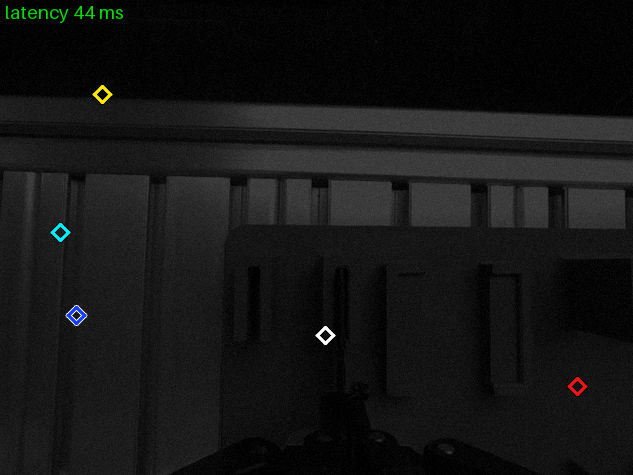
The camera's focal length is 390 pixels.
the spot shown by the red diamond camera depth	0.183 m
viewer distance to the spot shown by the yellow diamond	1.002 m
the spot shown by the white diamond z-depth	0.161 m
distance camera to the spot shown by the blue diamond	0.186 m
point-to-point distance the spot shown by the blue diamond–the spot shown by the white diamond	0.121 m
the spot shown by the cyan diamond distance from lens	0.187 m
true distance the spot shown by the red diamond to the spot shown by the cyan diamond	0.257 m
